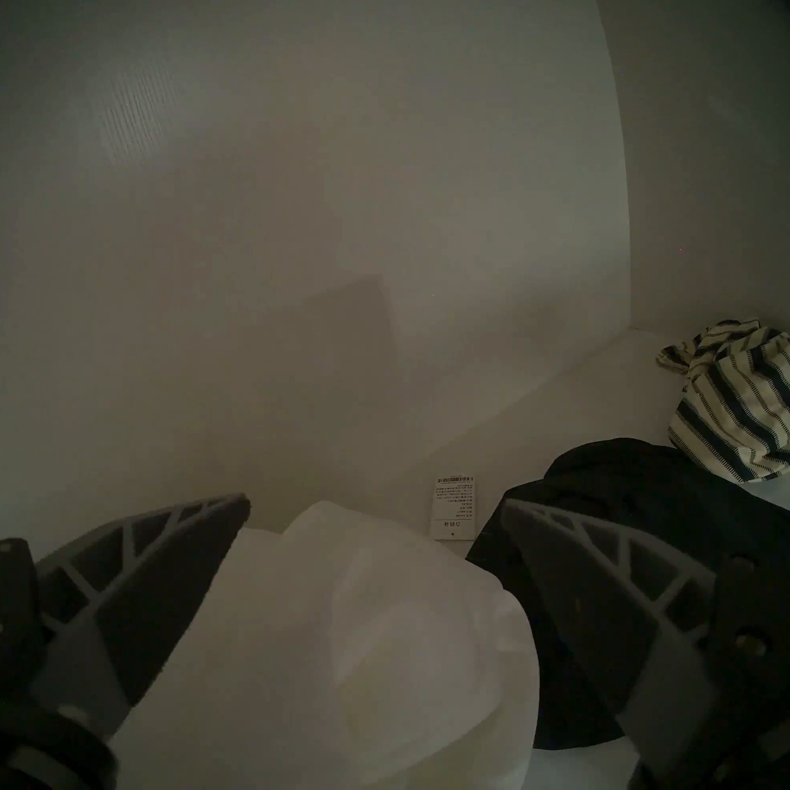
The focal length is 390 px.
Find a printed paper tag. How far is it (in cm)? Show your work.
Pixel: (456, 507)
Opposite edges: (431, 509), (475, 508)
Apparent size = sqrt((475 - 431)^2 + (509 - 508)^2) = 44 px
Physical size ≈ 5.2 cm
Depth = focal length * physical size / apparent size = 390 * 5.2 / 44 = 46.1 cm
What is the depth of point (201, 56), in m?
0.274
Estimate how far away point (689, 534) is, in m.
0.293
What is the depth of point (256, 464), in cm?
41.9
